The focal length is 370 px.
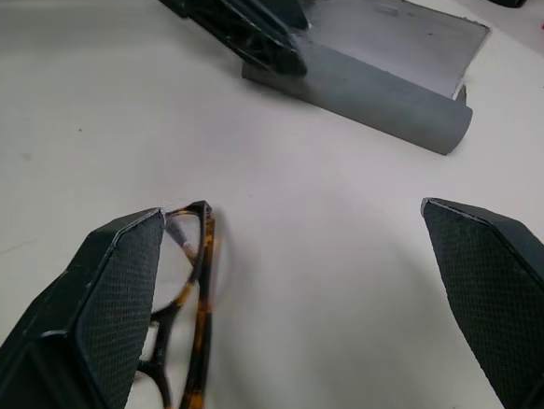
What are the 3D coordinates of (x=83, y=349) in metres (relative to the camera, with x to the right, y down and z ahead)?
(-0.030, 0.023, 0.057)

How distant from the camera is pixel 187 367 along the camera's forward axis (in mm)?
134

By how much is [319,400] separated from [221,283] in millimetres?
58

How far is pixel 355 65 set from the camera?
0.23 metres

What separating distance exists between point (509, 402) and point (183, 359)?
104 millimetres

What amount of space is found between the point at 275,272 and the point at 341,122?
123mm

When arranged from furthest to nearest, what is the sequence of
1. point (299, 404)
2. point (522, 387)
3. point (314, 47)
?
1. point (314, 47)
2. point (299, 404)
3. point (522, 387)

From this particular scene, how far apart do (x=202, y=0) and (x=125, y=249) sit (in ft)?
0.57

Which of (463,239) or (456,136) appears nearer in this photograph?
(463,239)

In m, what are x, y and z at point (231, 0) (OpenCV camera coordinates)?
(-0.022, -0.113, 0.201)

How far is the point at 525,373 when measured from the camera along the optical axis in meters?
0.07

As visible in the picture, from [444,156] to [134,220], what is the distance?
214mm

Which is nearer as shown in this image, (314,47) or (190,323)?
(190,323)

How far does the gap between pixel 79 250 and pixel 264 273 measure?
0.340 feet

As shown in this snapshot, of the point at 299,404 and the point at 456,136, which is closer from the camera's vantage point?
the point at 299,404

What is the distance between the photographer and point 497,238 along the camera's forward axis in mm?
73

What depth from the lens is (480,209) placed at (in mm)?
86

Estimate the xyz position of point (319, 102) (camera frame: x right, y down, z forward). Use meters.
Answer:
(0.032, -0.069, 0.248)

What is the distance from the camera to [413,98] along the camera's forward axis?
0.766ft

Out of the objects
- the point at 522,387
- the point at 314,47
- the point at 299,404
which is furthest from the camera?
the point at 314,47

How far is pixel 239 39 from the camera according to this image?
21.5cm

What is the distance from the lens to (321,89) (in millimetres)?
243

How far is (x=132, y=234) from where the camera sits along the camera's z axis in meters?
0.08
